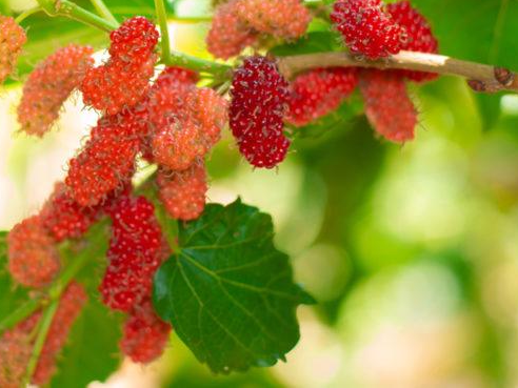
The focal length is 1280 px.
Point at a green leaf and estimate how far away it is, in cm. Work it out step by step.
Pixel: (230, 289)
Edge pixels: (208, 205), (248, 367)
Size in pixels = √((248 - 208)² + (367 - 205)²) = 167 px
Physical size ≈ 3.7 cm
Depth = focal length · physical size / size in pixels = 1280 · 3.7 / 167 = 28.4 cm
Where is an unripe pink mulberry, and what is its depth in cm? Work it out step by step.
Pixel: (259, 111)
Edge pixels: (255, 56), (263, 166)
Size in pixels = √((263 - 255)² + (166 - 56)²) = 110 px
Physical size ≈ 2.3 cm
Depth = focal length · physical size / size in pixels = 1280 · 2.3 / 110 = 26.8 cm
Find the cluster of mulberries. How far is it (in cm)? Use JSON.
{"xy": [259, 13], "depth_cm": 28.5}
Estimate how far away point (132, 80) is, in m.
0.256
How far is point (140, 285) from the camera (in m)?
0.284
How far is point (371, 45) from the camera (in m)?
0.266
